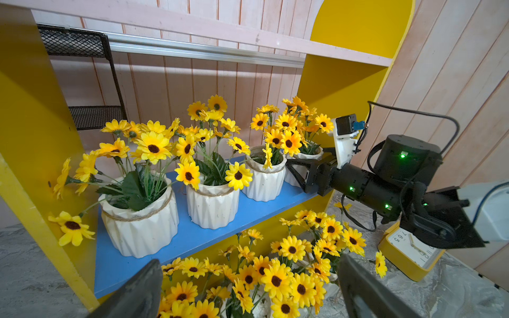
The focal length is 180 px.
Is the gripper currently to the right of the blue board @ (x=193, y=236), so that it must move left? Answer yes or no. yes
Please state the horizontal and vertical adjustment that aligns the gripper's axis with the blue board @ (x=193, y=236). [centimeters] left 9.0 centimeters, then down 13.8 centimeters
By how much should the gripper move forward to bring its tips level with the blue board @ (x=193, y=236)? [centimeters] roughly 14.0 centimeters
